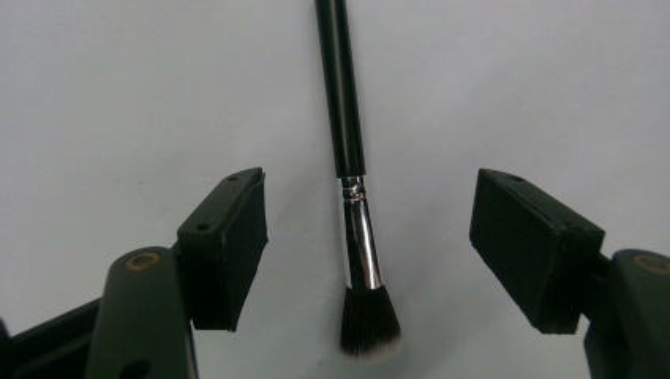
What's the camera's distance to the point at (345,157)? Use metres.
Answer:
0.136 metres
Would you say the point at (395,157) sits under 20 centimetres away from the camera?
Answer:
yes
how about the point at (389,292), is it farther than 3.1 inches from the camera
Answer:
yes
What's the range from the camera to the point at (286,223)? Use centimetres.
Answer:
14.8 centimetres
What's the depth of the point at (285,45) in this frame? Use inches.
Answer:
5.5 inches
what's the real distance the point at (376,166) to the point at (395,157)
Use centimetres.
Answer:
0.9 centimetres
